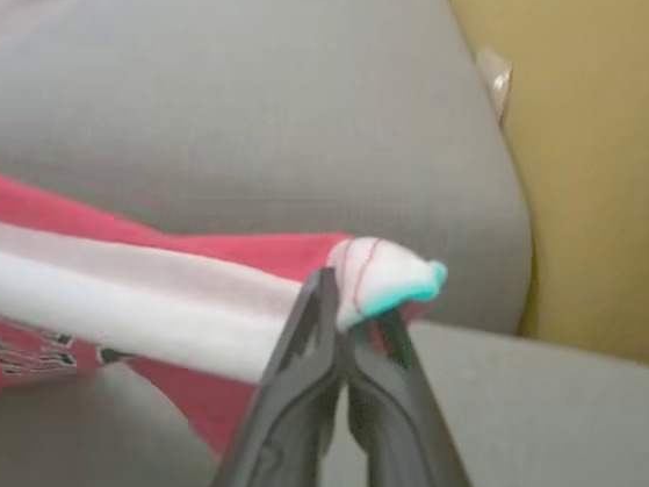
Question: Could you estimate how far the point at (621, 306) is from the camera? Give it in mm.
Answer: 444 millimetres

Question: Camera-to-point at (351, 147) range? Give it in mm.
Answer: 506 millimetres

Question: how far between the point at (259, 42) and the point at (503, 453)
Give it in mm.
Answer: 510 millimetres

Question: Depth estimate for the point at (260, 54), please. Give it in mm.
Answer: 599 millimetres

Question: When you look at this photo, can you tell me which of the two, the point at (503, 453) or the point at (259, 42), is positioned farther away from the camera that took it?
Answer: the point at (259, 42)

